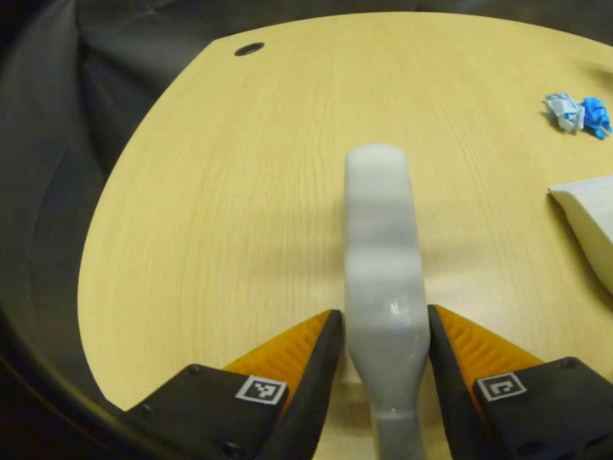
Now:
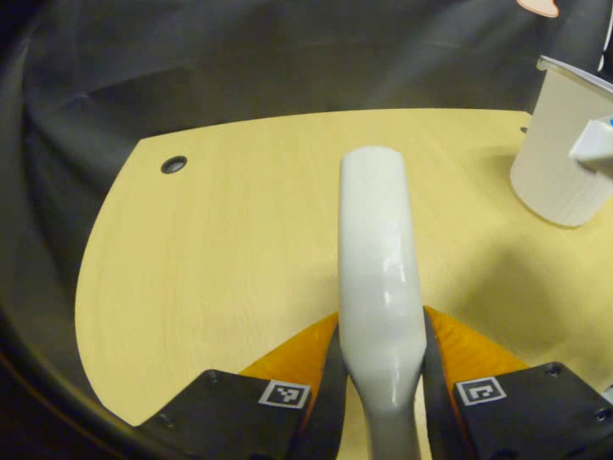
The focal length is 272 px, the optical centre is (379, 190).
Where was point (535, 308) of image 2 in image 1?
hidden
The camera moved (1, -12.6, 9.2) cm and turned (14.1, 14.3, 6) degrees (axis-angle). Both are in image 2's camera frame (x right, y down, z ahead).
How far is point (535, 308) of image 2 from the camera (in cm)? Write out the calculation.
Match in image 1: hidden, so can't triangulate
Depth by eye ≈ 27.6 cm
